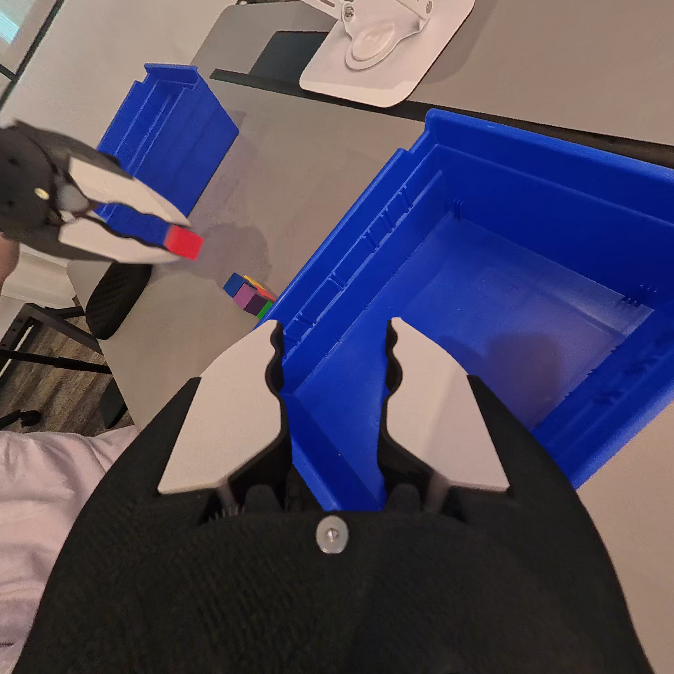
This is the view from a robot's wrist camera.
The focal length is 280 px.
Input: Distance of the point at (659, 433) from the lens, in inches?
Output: about 7.5 inches
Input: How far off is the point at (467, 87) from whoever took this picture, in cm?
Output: about 32.3 centimeters
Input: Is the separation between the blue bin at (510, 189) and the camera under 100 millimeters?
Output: no
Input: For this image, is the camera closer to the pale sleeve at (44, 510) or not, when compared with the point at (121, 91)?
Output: yes
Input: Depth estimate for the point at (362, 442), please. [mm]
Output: about 277 millimeters
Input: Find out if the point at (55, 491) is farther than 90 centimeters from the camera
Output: no
